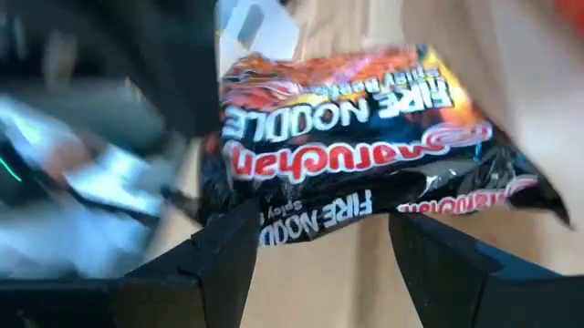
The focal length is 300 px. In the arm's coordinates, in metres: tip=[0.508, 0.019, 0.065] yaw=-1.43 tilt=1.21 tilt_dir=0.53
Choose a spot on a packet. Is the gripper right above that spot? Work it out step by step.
Packet: pixel (358, 137)
Going straight down, the gripper lands at: (325, 214)
Gap right in the picture ~ 0.021 m
Gap up in the picture ~ 0.021 m
Picture right, in the arm's axes = (cos(yaw), sin(yaw)) = (cos(-1.43), sin(-1.43)) = (0.140, -0.990)
Picture up, in the arm's axes = (-sin(yaw), cos(yaw)) = (0.990, 0.140)
Move = gap right * picture right + gap up * picture up = 0.021 * (0.140, -0.990) + 0.021 * (0.990, 0.140) = (0.024, -0.018) m
New position = tip + move = (0.508, 0.019) + (0.024, -0.018) = (0.532, 0.001) m
Distance to move = sqrt(0.024**2 + (-0.018)**2) = 0.030 m
Lined up (within 0.02 m)? 0.030 >= 0.02, so no
